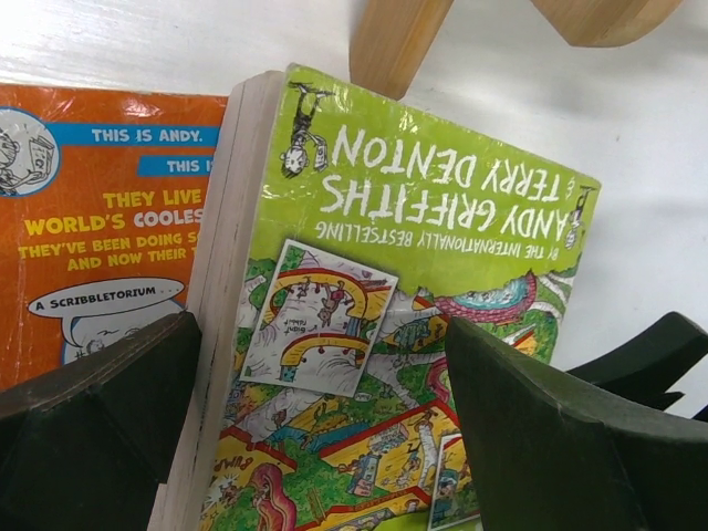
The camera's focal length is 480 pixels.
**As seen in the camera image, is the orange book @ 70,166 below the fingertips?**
no

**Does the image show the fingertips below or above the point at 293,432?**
above

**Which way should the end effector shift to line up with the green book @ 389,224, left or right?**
right

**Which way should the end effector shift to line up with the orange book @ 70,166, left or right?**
left

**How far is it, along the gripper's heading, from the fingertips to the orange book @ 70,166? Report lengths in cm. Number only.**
2

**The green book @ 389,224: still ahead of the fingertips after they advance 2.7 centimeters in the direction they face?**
no

